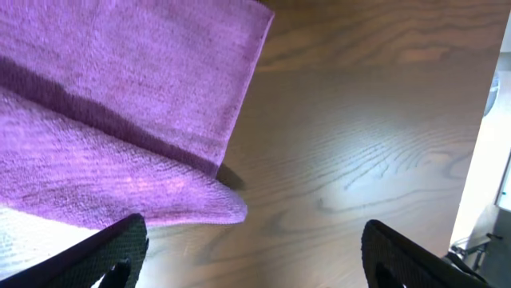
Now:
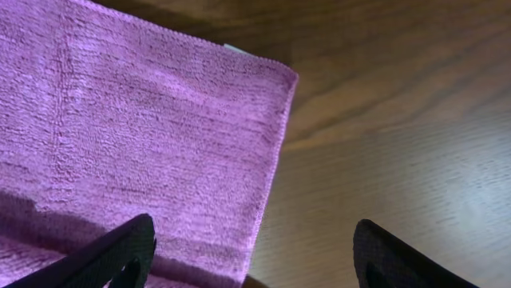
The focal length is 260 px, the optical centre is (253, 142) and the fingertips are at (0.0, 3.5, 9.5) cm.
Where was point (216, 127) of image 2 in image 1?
[212, 46]
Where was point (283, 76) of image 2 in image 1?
[263, 14]
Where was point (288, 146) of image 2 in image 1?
[257, 67]
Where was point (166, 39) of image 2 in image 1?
out of view
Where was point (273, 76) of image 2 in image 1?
[257, 13]
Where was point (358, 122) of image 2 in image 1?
[300, 59]
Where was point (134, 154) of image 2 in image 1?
[151, 57]
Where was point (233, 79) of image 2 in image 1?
[233, 11]
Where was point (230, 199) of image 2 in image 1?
[216, 101]
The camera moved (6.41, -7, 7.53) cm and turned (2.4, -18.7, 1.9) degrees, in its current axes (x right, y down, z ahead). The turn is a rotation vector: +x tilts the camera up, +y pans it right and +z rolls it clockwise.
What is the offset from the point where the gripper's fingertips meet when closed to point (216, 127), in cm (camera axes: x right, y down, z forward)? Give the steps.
Match in image 1: (212, 46)
Lens distortion: small
With the camera's turn undone = (212, 46) rotated by (-2.4, 18.7, -1.9) degrees = (295, 58)
Disparity in x = 295 − 216 = 79 px
Pixels from centre = 295 − 253 = 42 px
Depth = (focal length × move right − pixels from centre × move ahead) / disparity = (260 × 6.41 − 42 × 7.53) / 79 = (1666.6 − 316.26) / 79 = 1350.34 / 79 = 17.1 cm
Right of the camera = (x − centre x) × depth / focal length = (216 − 253) × 17.1 / 260 = -2.4 cm
Down from the camera = (y − centre y) × depth / focal length = (127 − 142) × 17.1 / 260 = -1.0 cm
Offset = (right, down, depth) − fingertips = (-2.4, -1.0, 17.1) − (0.0, 3.5, 9.5) = (-2.4, -4.5, 7.6) cm
Between the fingers? no
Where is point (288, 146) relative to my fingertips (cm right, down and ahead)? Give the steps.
Match in image 1: (257, 67)
Lens distortion: small
With the camera's turn undone = (257, 67) rotated by (-2.4, 18.7, -1.9) degrees = (342, 73)
Disparity in y = 73 − 146 = -73 px
Pixels from centre = 73 − 142 = -69 px
Depth = (focal length × move down − pixels from centre × move ahead) / disparity = (260 × (-7) − (-69) × 7.53) / (-73) = (-1820 − (-519.57)) / (-73) = -1300.43 / (-73) = 17.8 cm
Right of the camera = (x − centre x) × depth / focal length = (288 − 253) × 17.8 / 260 = 2.4 cm
Down from the camera = (y − centre y) × depth / focal length = (146 − 142) × 17.8 / 260 = 0.3 cm
Offset = (right, down, depth) − fingertips = (2.4, 0.3, 17.8) − (0.0, 3.5, 9.5) = (2.4, -3.2, 8.3) cm
Between the fingers? no
